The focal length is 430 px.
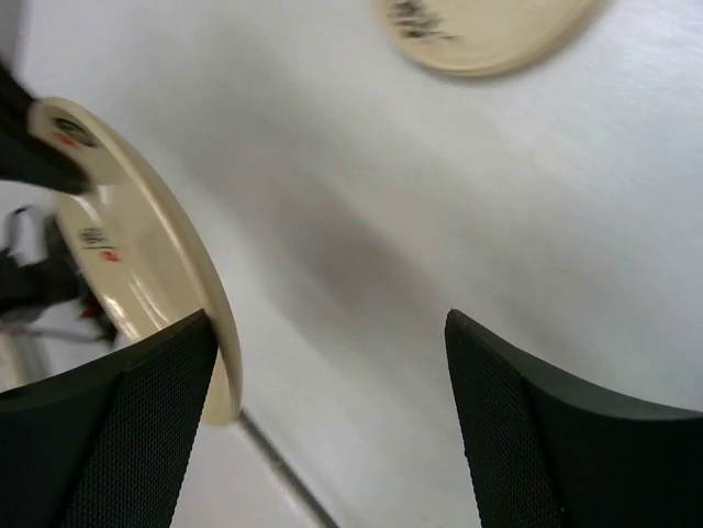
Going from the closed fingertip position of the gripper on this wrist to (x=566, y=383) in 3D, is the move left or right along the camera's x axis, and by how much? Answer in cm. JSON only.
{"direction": "right", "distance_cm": 4.9}

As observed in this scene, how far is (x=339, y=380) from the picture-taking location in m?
0.400

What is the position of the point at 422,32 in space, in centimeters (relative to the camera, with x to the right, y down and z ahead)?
(4.7, -16.0, 28.7)

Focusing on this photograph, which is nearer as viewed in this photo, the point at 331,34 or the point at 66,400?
the point at 66,400

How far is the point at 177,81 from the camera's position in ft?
1.401

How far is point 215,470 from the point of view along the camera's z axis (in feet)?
1.731

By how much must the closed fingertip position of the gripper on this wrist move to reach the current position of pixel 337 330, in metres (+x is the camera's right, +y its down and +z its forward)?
(-0.006, 0.037, 0.239)

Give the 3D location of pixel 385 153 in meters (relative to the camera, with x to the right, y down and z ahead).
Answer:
(0.025, -0.089, 0.328)

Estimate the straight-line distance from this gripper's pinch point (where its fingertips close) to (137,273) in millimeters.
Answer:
134

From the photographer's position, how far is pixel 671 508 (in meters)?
0.050

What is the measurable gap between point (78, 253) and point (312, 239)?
18.7cm

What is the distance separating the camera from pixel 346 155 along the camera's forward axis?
13.62 inches

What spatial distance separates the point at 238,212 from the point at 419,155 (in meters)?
0.193

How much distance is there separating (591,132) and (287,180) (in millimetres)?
237

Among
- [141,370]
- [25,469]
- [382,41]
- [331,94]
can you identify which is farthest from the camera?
[331,94]

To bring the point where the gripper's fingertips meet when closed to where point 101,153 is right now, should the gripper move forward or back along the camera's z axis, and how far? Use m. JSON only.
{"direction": "forward", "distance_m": 0.031}

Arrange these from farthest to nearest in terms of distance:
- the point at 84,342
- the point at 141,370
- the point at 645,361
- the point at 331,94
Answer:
the point at 84,342, the point at 331,94, the point at 645,361, the point at 141,370

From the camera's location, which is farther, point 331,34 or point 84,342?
point 84,342

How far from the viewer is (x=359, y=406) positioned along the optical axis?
0.393m

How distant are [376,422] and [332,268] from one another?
0.474 feet

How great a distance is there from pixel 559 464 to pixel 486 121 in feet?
0.851

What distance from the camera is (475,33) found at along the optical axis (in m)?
0.277

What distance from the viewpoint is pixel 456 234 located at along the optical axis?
31.3 cm

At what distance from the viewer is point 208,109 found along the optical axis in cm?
41.3

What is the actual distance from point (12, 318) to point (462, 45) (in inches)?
21.98

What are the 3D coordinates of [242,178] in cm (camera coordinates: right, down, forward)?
(-10.4, -8.7, 40.9)
